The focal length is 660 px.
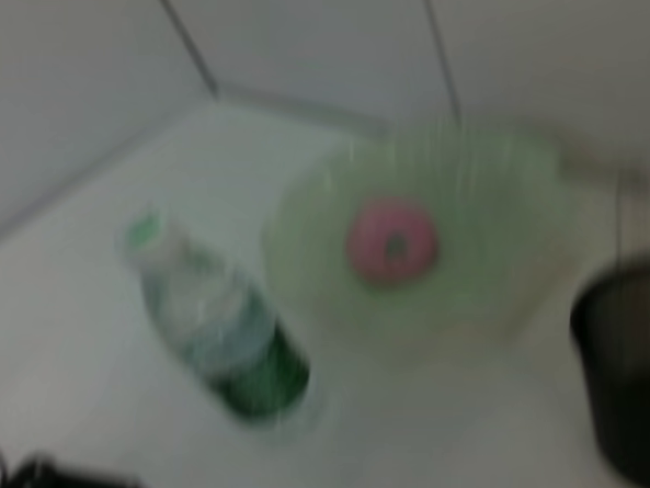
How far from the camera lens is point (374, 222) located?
1.505 feet

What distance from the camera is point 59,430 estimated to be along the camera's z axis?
47.9 cm

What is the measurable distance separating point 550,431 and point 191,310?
198 mm

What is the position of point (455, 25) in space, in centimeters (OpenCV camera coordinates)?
(9.6, -16.1, 49.4)

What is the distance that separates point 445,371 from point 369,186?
0.560ft

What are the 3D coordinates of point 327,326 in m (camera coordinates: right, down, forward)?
(0.002, 0.057, 0.460)

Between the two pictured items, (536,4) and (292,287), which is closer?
(536,4)

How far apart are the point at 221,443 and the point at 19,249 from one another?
38.0 centimetres

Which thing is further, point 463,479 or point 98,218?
point 98,218

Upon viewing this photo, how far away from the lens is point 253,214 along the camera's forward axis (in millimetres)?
587

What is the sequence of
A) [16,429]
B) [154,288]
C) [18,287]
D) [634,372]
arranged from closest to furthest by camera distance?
1. [634,372]
2. [154,288]
3. [16,429]
4. [18,287]

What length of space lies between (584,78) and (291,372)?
27.4 cm

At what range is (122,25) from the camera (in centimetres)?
72.3

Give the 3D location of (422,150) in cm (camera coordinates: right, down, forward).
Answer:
(7.5, -7.2, 51.2)

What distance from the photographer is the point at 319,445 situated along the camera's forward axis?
1.290ft

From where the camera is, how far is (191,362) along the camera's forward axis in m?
0.36

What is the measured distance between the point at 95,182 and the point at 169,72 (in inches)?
6.20

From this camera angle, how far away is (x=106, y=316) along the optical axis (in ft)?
1.82

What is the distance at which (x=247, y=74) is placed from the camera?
752mm

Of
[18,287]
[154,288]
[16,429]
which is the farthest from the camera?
[18,287]

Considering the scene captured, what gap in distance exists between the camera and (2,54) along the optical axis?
0.66 m

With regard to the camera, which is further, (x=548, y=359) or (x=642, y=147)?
(x=642, y=147)

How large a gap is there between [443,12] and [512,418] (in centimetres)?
29.6
